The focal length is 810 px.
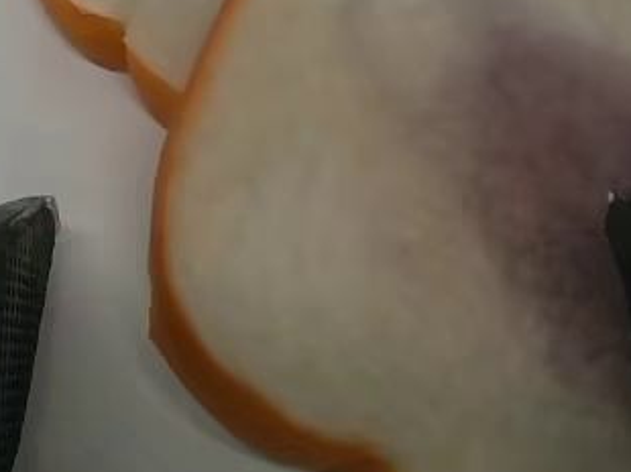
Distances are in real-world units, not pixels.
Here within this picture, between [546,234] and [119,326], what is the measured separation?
0.184ft

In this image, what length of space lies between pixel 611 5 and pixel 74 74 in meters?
0.082

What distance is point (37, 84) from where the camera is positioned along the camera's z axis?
11.3 centimetres

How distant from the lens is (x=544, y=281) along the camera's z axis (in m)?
0.103

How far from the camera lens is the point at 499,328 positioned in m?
0.099

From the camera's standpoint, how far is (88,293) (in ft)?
0.341

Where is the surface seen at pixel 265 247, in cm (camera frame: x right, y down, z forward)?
(-0.6, 0.1, 9.1)

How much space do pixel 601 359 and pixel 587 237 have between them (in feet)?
0.053

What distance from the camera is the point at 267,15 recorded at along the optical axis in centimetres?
10.3

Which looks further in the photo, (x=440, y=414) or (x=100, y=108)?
(x=100, y=108)

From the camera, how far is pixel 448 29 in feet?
0.367

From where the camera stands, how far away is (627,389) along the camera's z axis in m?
0.102

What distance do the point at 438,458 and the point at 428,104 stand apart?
0.144 feet

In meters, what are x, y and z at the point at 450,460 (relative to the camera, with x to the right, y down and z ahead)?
(0.015, 0.024, 0.092)

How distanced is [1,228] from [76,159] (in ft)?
0.097

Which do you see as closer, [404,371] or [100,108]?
[404,371]

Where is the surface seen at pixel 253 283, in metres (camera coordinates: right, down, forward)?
(-0.007, 0.005, 0.089)

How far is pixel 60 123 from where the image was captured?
0.366 feet

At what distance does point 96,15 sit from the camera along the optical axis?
10.4 centimetres

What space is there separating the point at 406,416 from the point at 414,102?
0.130ft
